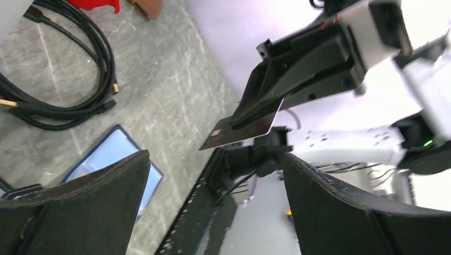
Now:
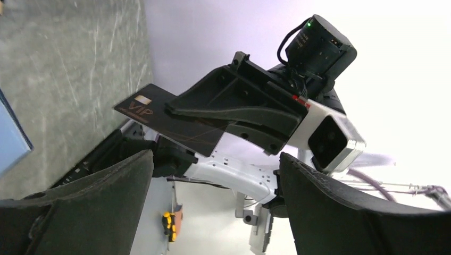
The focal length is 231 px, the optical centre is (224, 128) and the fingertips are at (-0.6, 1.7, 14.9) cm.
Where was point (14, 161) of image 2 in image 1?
[155, 187]
